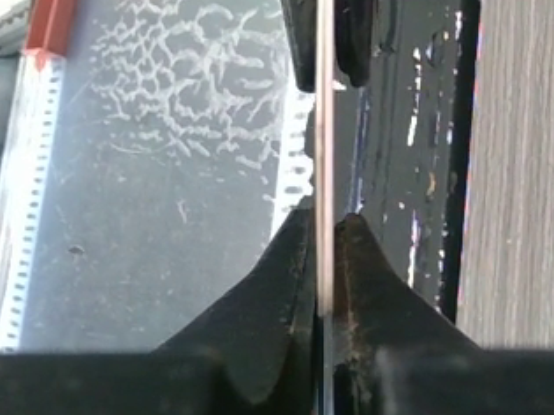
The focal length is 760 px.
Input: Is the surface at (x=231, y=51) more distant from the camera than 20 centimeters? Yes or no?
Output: yes
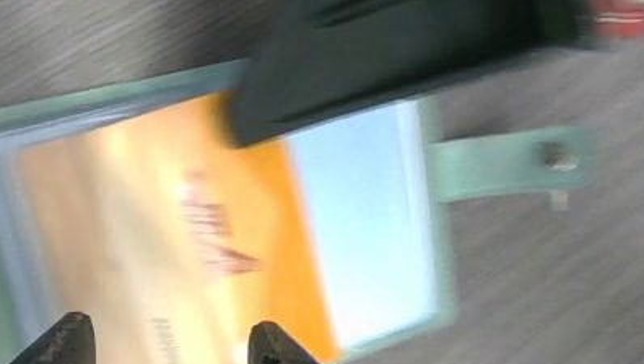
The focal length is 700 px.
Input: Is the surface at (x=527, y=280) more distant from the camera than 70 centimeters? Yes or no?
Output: no
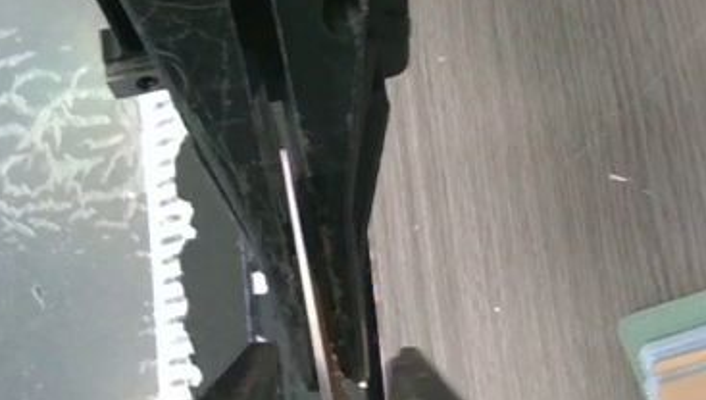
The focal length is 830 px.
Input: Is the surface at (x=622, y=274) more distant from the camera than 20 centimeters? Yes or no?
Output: yes
